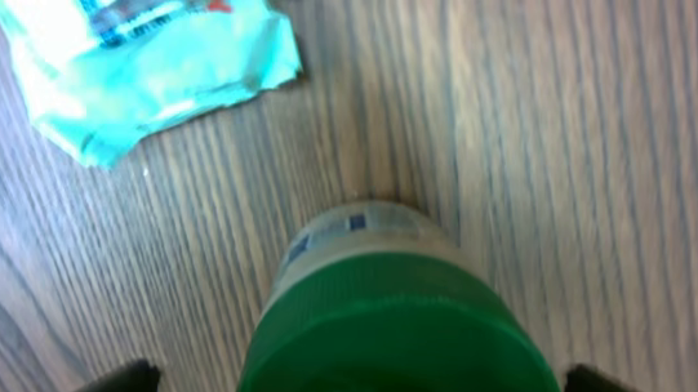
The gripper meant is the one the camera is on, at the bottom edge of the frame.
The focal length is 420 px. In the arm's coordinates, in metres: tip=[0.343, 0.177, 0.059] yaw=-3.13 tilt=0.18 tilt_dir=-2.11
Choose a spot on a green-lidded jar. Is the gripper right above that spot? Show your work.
Green-lidded jar: pixel (396, 375)
Spot straight below the gripper: (370, 383)
Gap right in the image ≈ 0.003 m
Gap up in the image ≈ 0.015 m
Image right, in the arm's axes = (cos(yaw), sin(yaw)) = (cos(-3.13), sin(-3.13)) = (-1.000, -0.012)
Image up, in the arm's axes = (-sin(yaw), cos(yaw)) = (0.012, -1.000)
Move = gap right × image right + gap up × image up = 0.003 × (-1.000, -0.012) + 0.015 × (0.012, -1.000) = (-0.003, -0.015) m
Goal = tip + move = (0.343, 0.177) + (-0.003, -0.015) = (0.340, 0.162) m
Length of the move = √((-0.003)² + (-0.015)²) = 0.015 m
Lined up (within 0.02 m)? 0.015 < 0.02, so yes
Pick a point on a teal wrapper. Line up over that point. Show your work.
Teal wrapper: pixel (107, 96)
Spot straight below the gripper: (370, 383)
Gap right in the image ≈ -0.069 m
Gap up in the image ≈ 0.064 m
Image right, in the arm's axes = (cos(yaw), sin(yaw)) = (cos(-3.13), sin(-3.13)) = (-1.000, -0.012)
Image up, in the arm's axes = (-sin(yaw), cos(yaw)) = (0.012, -1.000)
Move = gap right × image right + gap up × image up = -0.069 × (-1.000, -0.012) + 0.064 × (0.012, -1.000) = (0.070, -0.063) m
Goal = tip + move = (0.343, 0.177) + (0.070, -0.063) = (0.413, 0.114) m
Length of the move = √(0.070² + (-0.063)²) = 0.094 m
Lined up before moving (within 0.02 m)? 0.094 ≥ 0.02, so no
